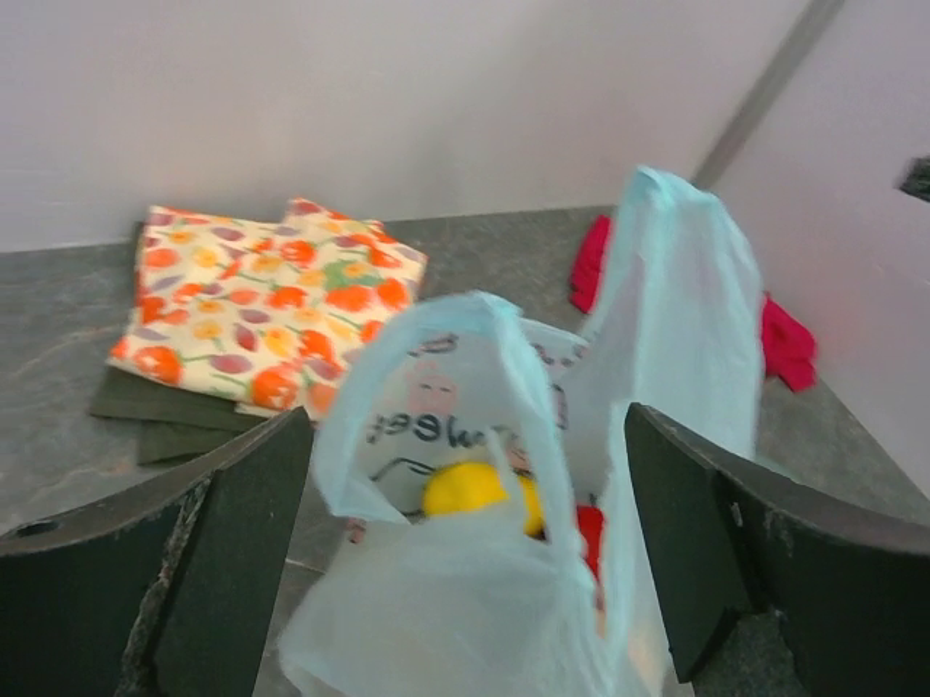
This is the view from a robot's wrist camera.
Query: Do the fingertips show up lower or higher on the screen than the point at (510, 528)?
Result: higher
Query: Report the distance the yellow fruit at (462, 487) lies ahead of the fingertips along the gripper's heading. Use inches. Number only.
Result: 5.0
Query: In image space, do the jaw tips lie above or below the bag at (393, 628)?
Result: above
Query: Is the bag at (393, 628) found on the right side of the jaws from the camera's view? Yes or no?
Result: no
